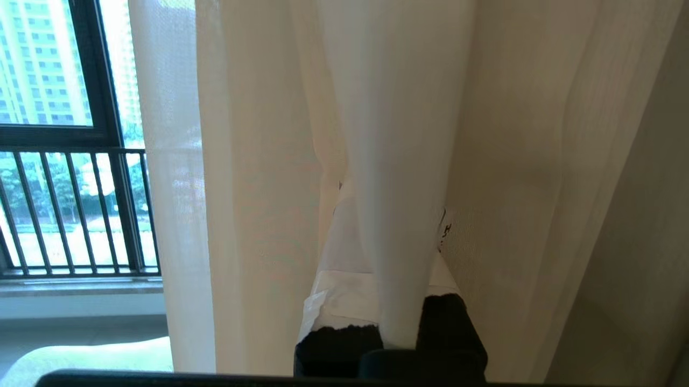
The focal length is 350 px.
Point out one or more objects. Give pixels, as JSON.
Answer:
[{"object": "heavier cream panel", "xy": [258, 161]}, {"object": "curtains", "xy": [398, 135]}]

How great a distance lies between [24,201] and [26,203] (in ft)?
0.05

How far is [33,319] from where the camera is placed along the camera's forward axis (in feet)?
6.61

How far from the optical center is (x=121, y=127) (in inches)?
71.61

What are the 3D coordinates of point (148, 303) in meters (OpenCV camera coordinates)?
(-1.193, 0.656, 2.077)

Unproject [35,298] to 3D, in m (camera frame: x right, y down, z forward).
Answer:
(-1.790, 0.591, 1.973)

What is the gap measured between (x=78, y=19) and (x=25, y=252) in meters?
1.40

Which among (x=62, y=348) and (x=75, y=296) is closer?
(x=62, y=348)

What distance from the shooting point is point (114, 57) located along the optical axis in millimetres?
1689

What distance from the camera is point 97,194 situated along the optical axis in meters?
1.94

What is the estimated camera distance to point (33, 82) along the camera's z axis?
1.69 metres

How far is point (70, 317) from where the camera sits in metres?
2.04

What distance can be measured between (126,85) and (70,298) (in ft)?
4.23

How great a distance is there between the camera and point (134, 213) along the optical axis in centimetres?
202.0

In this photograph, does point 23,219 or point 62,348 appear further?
point 23,219

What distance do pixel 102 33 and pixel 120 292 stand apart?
4.662 ft

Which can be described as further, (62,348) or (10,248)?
(10,248)

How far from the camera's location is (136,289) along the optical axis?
206.2 centimetres
